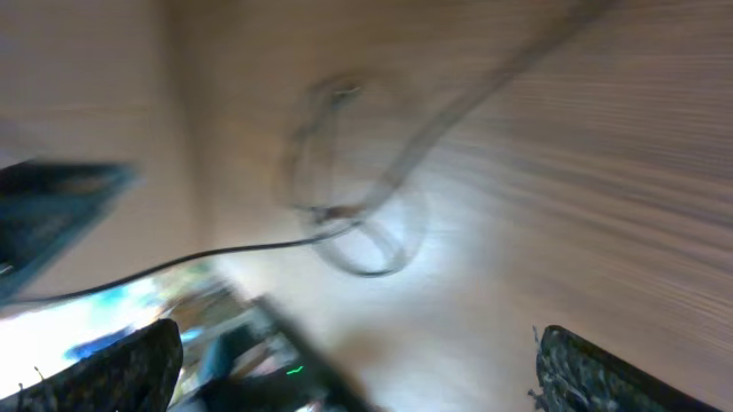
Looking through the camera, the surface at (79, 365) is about 7 centimeters away.
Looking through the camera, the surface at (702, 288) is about 17 centimeters away.
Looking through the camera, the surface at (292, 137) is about 43 centimeters away.
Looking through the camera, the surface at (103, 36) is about 72 centimeters away.
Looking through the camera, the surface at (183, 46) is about 66 centimeters away.
